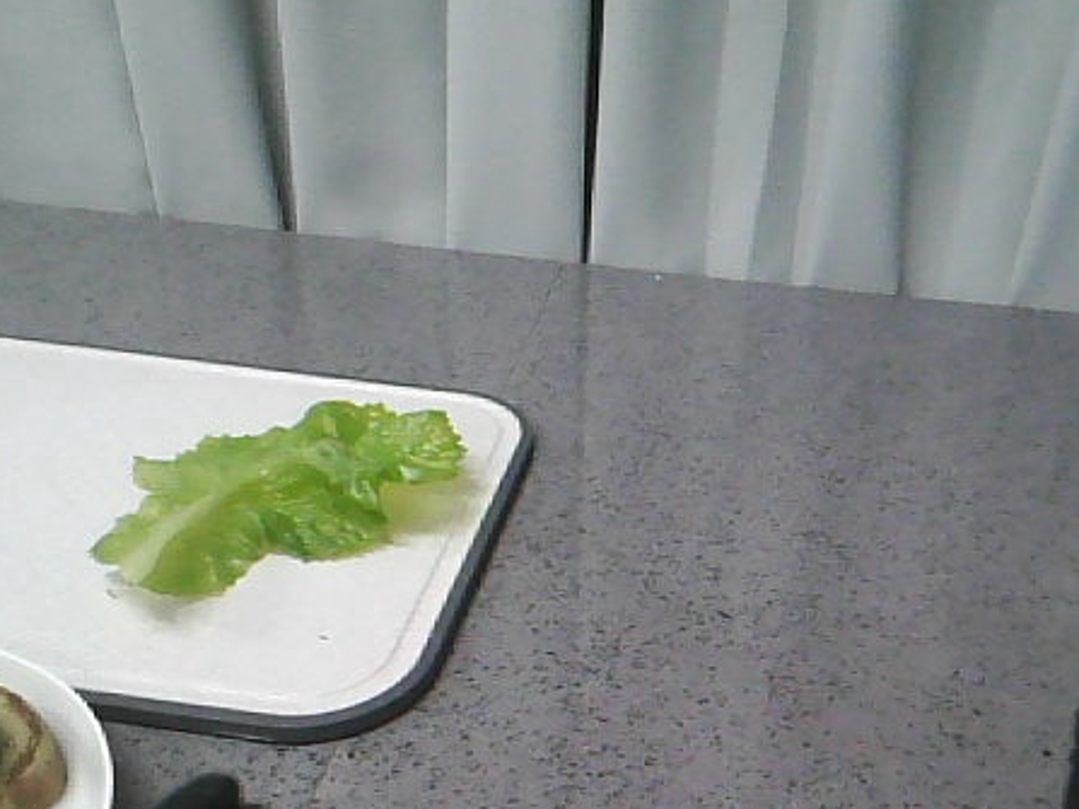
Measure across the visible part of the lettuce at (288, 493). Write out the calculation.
True span ≈ 14.8 cm
Edges: (92, 552), (460, 442)
Span in pixels = √((460 − 92)² + (552 − 442)²) = 384 px
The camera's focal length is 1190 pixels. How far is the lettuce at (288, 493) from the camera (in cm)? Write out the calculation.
Depth = focal length × true span / span in pixels = 1190 × 14.8 / 384 = 45.9 cm
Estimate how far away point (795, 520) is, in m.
0.524
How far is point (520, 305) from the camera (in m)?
0.708
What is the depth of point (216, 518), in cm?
45.6
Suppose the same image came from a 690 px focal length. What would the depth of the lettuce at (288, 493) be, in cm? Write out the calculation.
Depth = focal length × true span / span in pixels = 690 × 14.8 / 384 = 26.6 cm
